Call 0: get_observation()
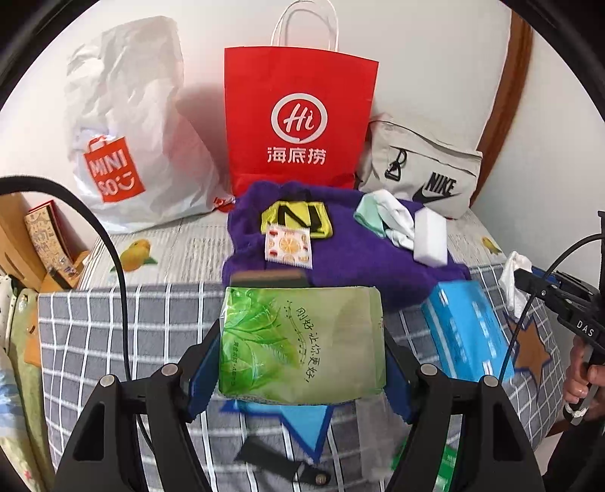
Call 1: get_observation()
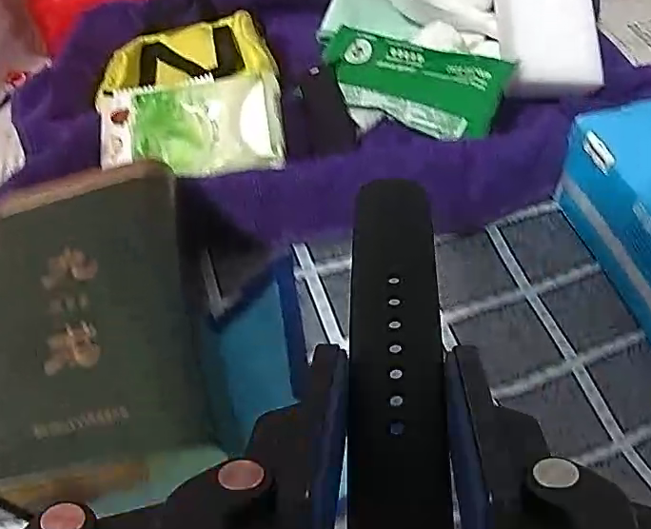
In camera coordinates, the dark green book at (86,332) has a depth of 17 centimeters.
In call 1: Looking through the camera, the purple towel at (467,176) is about 25 centimeters away.
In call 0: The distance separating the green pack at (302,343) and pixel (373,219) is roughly 31 centimeters.
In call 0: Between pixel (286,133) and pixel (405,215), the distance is 23 centimeters.
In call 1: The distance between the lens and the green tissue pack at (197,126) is 27 centimeters.
